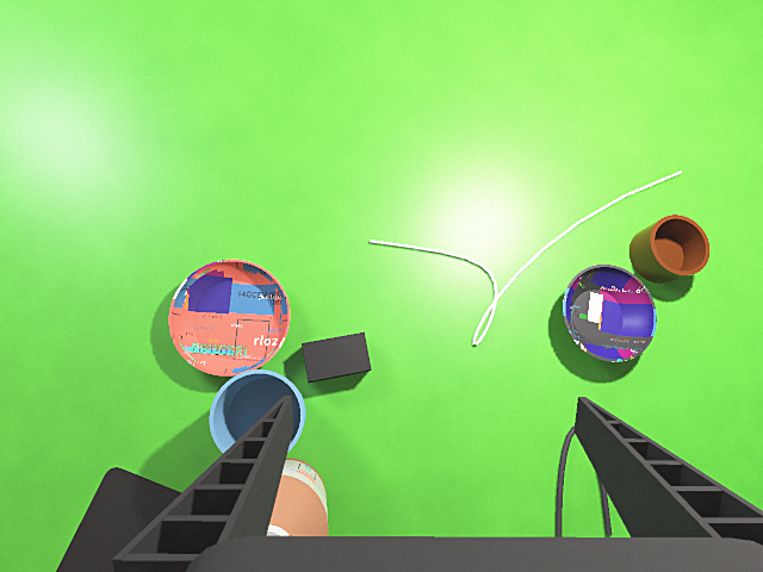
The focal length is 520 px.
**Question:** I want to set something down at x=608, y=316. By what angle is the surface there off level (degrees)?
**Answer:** 0 degrees.

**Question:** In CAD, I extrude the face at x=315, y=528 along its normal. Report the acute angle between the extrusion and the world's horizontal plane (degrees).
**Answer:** 29 degrees.

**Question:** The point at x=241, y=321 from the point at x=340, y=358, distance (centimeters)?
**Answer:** 9.2 cm.

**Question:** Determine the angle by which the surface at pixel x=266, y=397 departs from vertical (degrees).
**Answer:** 90 degrees.

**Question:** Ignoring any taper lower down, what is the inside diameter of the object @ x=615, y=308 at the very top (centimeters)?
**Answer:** 8.3 cm.

